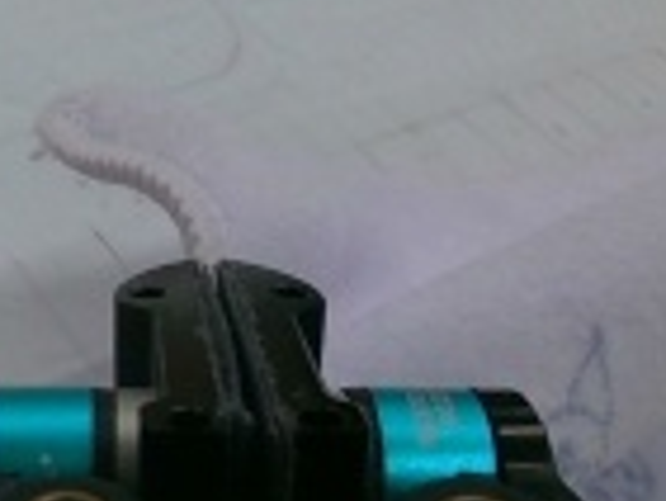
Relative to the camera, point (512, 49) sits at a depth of 324 millimeters.
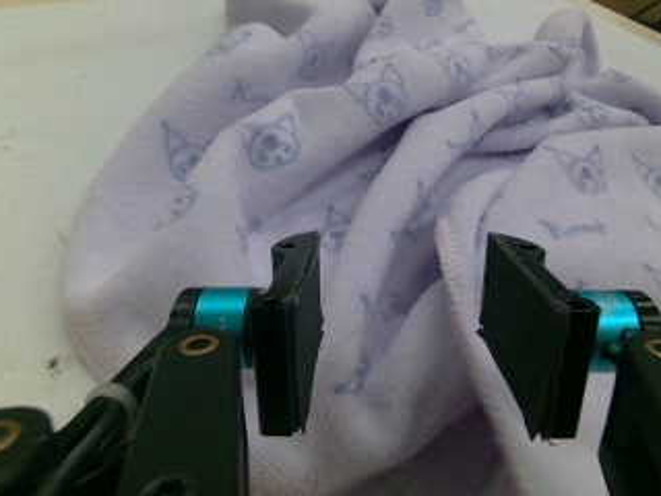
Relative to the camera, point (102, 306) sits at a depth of 134 millimeters.
